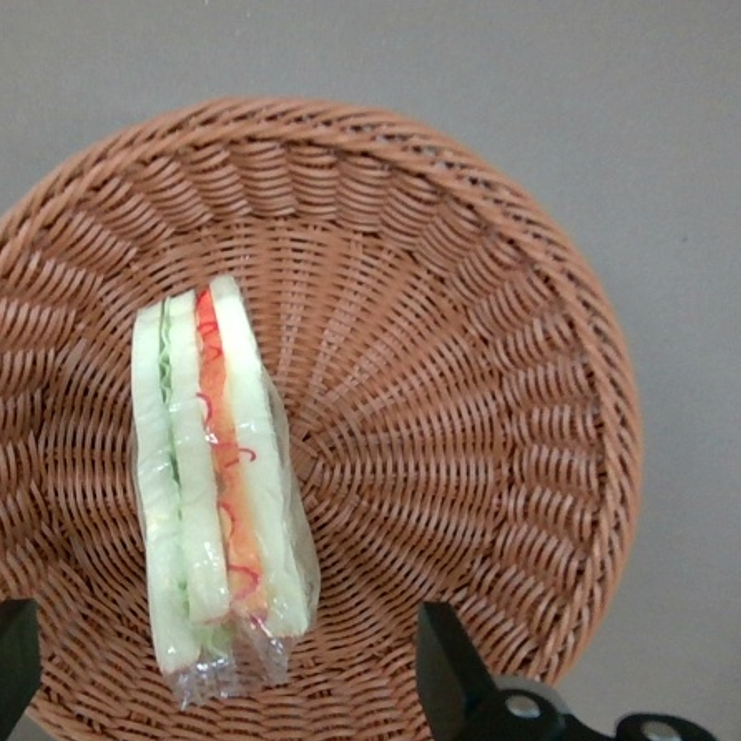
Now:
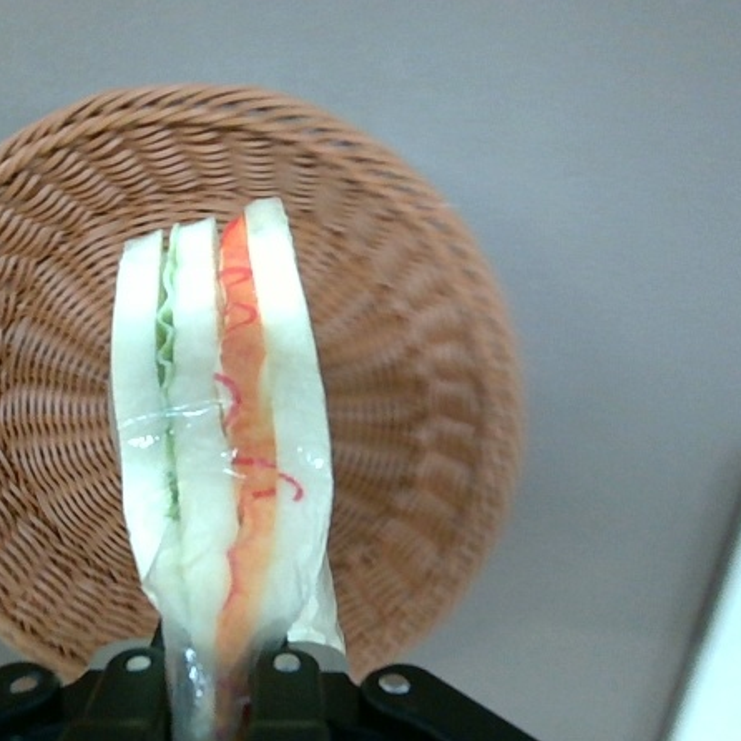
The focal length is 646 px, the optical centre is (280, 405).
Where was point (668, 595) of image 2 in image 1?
out of view
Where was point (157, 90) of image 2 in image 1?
[280, 104]
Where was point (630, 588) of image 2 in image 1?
[708, 682]
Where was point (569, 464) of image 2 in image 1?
[654, 543]
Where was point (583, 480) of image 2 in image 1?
[668, 562]
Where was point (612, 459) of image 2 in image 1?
[699, 541]
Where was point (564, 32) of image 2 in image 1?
[686, 93]
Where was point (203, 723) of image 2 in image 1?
moved
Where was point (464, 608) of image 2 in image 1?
hidden
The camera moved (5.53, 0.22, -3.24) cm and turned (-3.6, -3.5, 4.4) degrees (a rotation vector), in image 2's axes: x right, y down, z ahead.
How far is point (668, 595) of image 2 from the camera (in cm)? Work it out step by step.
In image 1: out of view, so can't triangulate
Depth by eye ≈ 35.6 cm
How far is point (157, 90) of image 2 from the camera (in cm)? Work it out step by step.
In image 1: (280, 104)
Lens distortion: small
With the camera's turn undone = (280, 104) rotated by (3.6, 3.5, -4.4) degrees = (295, 52)
Disparity in x = 295 - 157 = 138 px
Pixels from centre = 295 - 280 = 15 px
Depth = (focal length × move right - pixels from centre × move ahead) / disparity = (646 × 5.53 - 15 × (-3.24)) / 138 = (3572.38 - (-48.6)) / 138 = 3620.98 / 138 = 26.2 cm
